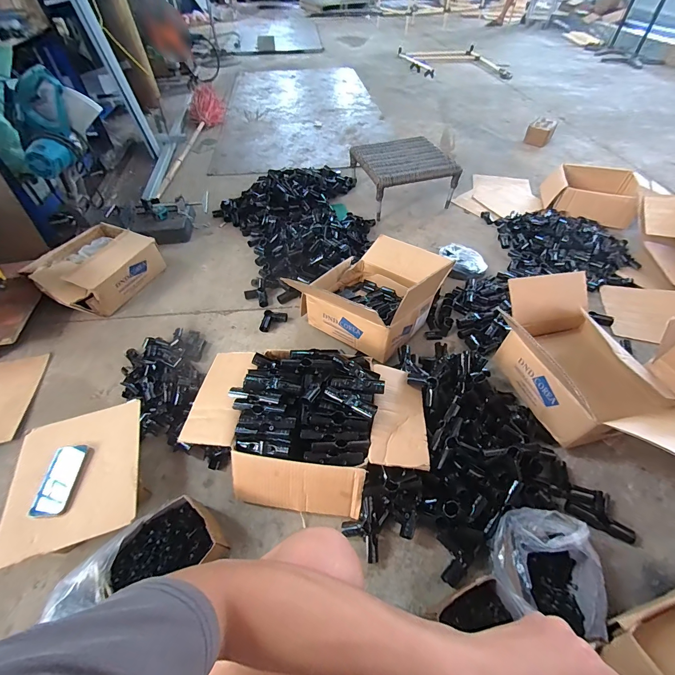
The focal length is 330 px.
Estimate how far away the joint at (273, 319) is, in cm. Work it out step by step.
Edges: (261, 321), (287, 320)
Real span: about 9.1 cm
Apparent span = sqrt((287 - 261)^2 + (321 - 320)^2) = 26 px
Distance from the camera = focal length * real span / apparent span = 330 * 9.1 / 26 = 115.5 cm
